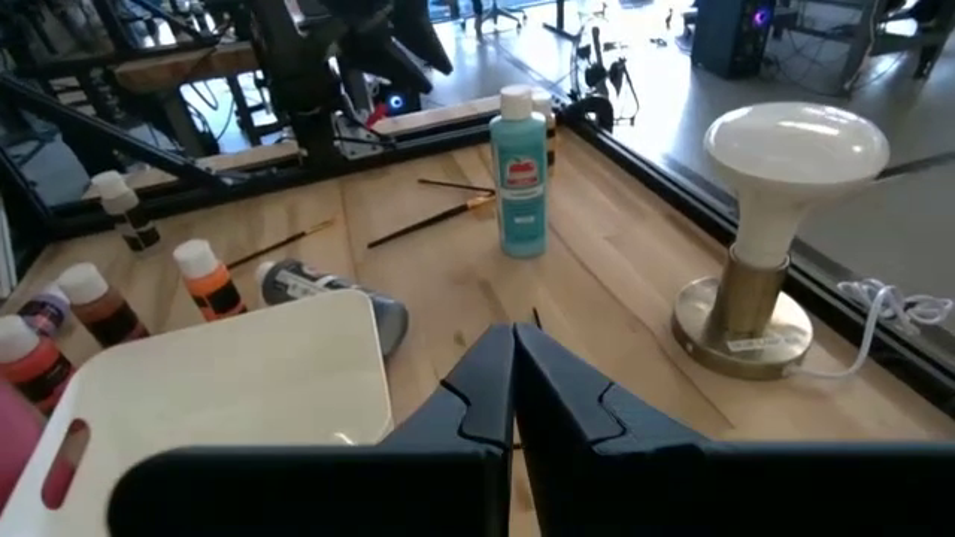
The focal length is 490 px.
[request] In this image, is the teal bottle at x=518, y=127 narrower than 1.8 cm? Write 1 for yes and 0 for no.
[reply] 0
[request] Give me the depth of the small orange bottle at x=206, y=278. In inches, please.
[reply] 15.3 in.
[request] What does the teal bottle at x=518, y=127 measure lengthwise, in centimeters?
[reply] 16.1 cm.
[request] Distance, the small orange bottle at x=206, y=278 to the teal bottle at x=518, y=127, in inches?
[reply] 11.2 in.
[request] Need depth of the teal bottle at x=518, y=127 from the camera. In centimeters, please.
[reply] 41.4 cm.
